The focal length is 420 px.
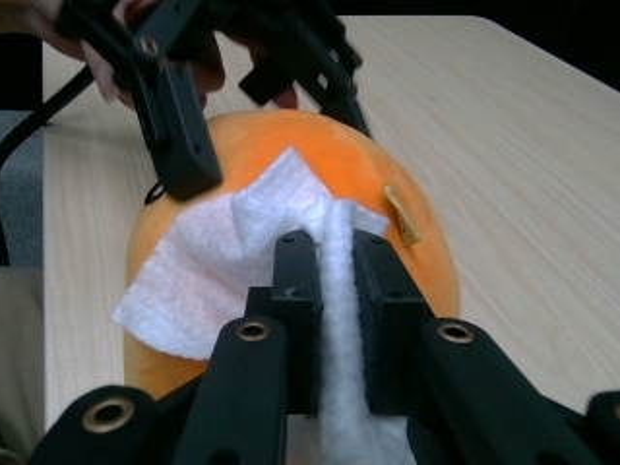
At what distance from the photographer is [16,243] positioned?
3.402ft

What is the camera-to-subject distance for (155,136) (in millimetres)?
139

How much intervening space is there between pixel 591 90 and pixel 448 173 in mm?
311

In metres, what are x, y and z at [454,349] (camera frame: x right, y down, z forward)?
(0.021, 0.017, 0.063)

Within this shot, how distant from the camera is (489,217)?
0.301m

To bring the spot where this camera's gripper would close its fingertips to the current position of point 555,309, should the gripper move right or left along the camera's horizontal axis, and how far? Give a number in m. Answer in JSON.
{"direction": "right", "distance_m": 0.138}

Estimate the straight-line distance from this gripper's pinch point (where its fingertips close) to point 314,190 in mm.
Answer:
21

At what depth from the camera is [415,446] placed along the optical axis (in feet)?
0.224

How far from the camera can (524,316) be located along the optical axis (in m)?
0.241

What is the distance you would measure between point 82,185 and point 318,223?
213mm

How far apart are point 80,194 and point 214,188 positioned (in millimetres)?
159

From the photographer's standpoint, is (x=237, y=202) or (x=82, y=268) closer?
(x=237, y=202)

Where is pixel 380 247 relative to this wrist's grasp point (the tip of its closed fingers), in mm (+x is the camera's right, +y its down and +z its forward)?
(13, -3, -20)

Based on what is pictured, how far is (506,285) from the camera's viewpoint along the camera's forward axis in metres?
0.256

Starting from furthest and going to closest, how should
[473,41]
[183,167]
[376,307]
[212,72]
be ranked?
[473,41] > [212,72] > [183,167] > [376,307]

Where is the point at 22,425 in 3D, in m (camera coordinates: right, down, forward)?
(-0.185, 0.124, 0.259)

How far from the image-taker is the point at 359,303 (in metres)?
0.087

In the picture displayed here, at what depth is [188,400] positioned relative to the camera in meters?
0.063

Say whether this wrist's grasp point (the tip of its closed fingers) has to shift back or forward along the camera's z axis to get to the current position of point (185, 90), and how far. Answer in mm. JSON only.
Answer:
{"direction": "forward", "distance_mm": 27}

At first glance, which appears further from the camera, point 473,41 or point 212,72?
point 473,41

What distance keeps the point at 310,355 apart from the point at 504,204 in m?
0.282

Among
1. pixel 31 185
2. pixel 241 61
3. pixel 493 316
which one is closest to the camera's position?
pixel 493 316

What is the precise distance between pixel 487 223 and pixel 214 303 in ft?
0.797

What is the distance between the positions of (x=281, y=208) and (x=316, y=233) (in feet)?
0.042

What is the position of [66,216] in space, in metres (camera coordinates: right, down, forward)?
(-0.143, -0.010, 0.240)

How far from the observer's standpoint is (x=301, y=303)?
2.85 inches

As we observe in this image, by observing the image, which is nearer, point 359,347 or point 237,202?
point 359,347
